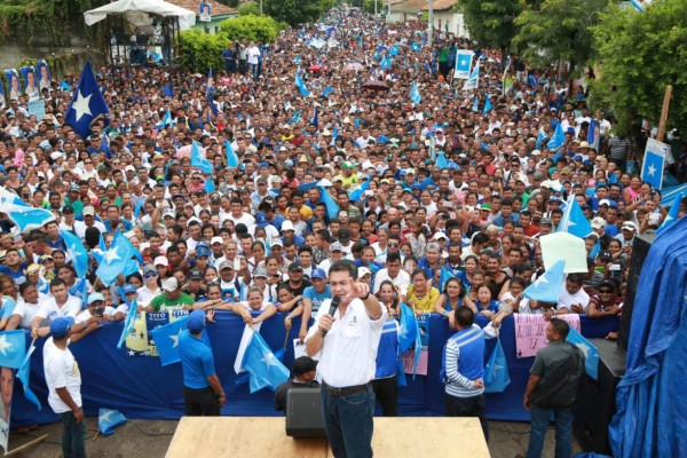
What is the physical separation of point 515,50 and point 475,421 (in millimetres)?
18802

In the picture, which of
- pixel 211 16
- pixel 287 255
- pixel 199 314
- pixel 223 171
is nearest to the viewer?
pixel 199 314

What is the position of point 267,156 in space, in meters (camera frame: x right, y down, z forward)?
(-1.49, -1.43, 13.34)

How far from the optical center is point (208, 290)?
721 centimetres

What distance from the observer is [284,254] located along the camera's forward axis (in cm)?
867

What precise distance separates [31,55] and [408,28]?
41.6 metres

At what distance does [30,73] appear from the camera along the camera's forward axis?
19141 mm

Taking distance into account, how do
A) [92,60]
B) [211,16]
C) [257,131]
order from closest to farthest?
[257,131] → [92,60] → [211,16]

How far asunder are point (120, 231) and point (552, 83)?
16136 millimetres

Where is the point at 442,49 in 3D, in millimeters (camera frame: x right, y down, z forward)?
(4177, -7557, 28688)

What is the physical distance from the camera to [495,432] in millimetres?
6953

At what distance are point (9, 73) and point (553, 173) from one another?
14725 mm

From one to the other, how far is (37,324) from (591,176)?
8.98 m

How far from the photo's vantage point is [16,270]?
8211 mm

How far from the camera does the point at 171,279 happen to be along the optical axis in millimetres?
7070

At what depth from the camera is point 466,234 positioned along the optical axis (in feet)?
32.8

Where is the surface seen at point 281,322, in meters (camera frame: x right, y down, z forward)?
(-0.64, 0.96, 7.01)

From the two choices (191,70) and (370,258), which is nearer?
(370,258)

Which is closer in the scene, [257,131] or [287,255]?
[287,255]

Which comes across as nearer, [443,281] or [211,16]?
[443,281]

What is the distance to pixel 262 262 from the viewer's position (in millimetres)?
8203

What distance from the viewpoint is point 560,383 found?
18.9 ft

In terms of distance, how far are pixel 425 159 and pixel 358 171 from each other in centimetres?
163
